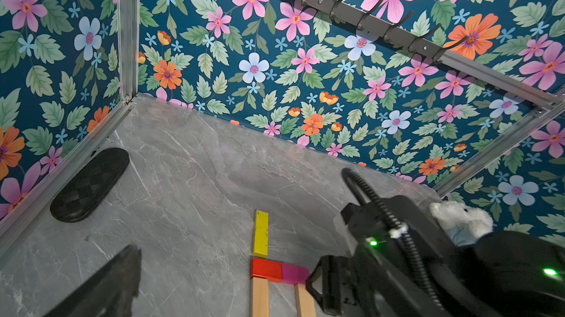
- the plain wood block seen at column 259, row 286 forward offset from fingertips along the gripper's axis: 7 inches
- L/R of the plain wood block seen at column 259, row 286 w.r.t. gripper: right
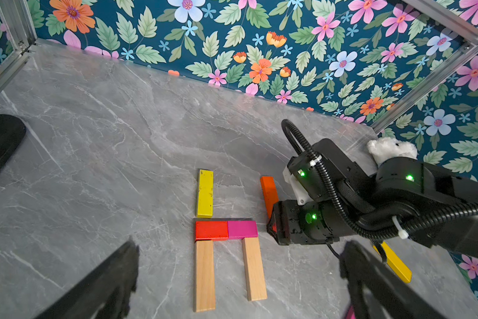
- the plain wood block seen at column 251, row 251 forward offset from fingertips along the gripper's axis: 7 inches
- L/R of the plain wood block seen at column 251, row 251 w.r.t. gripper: right
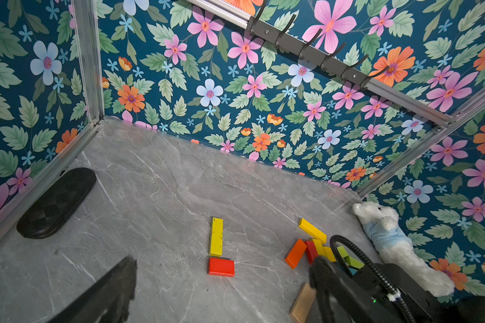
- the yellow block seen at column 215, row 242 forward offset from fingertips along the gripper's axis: 10 inches
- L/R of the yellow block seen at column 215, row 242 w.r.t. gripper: left
